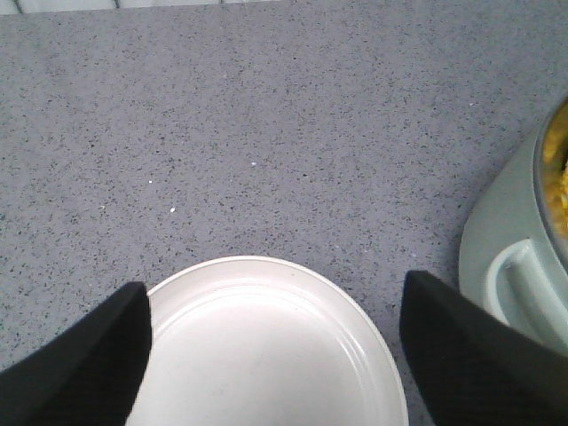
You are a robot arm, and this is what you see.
greater camera distance (the spot at pixel (484, 359), the spot at pixel (189, 400)): The spot at pixel (189, 400)
the spot at pixel (511, 94) z distance from camera: 45.5 centimeters
nearer the camera, the spot at pixel (263, 150) or the spot at pixel (172, 323): The spot at pixel (172, 323)
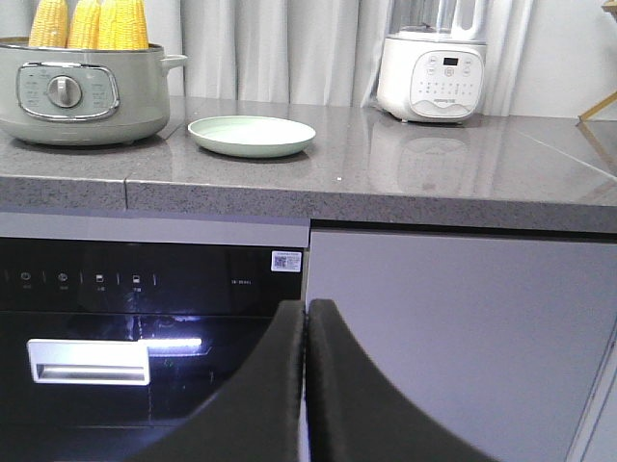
greater camera distance (the spot at pixel (497, 13), the spot at pixel (150, 192)): The spot at pixel (497, 13)
the spot at pixel (134, 150) z distance from camera: 70.1 centimeters
nearer the camera, the spot at pixel (511, 242) or the spot at pixel (535, 397): The spot at pixel (511, 242)
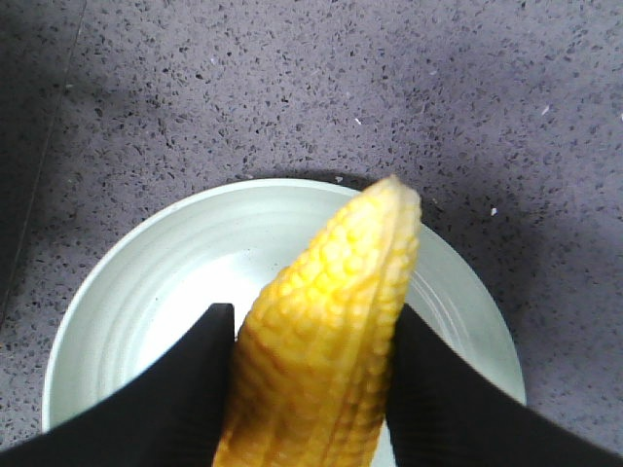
greater camera distance (the spot at pixel (404, 240), the spot at pixel (215, 234)): The spot at pixel (215, 234)
the spot at pixel (54, 62) z distance from camera: 23.2 centimeters
nearer the camera, the spot at pixel (462, 316) or the spot at pixel (398, 223): The spot at pixel (398, 223)
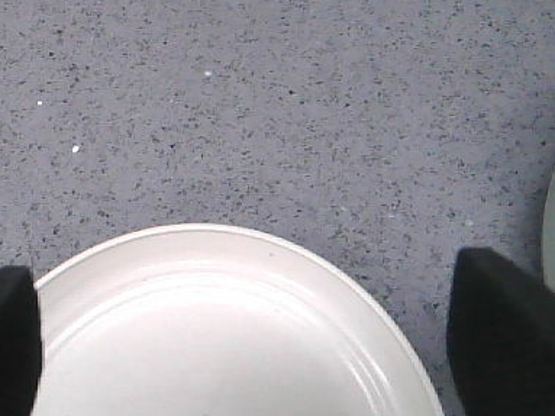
the spot at pixel (64, 147) z distance from camera: 37.6 centimeters
